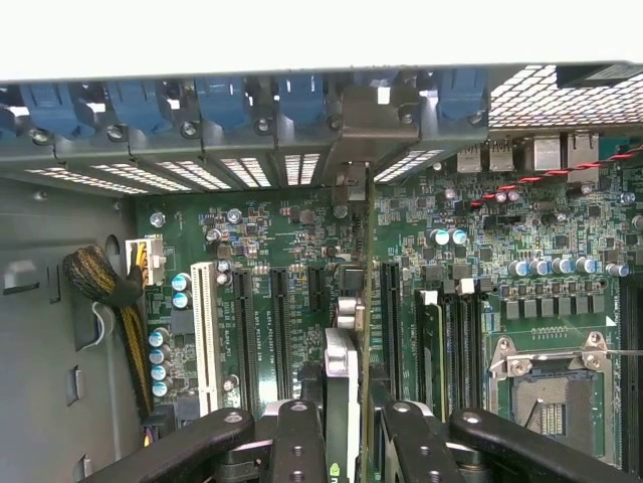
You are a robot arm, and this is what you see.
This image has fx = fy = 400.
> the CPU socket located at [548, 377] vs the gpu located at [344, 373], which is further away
the CPU socket
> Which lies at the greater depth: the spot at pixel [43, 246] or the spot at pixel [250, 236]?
the spot at pixel [250, 236]
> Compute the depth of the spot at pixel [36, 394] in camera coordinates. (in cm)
approximately 13.8 cm
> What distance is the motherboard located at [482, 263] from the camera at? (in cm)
approximately 22.8 cm
